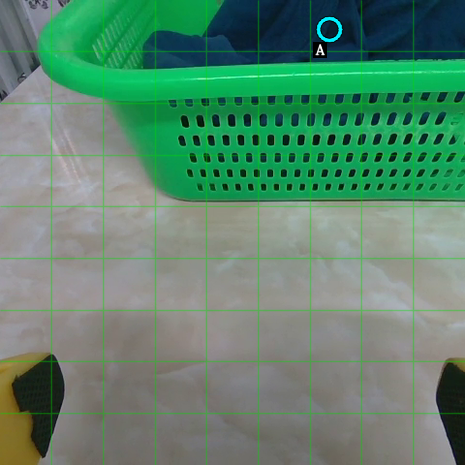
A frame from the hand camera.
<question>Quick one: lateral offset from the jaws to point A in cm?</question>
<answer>right: 6</answer>
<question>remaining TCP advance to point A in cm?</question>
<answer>27</answer>
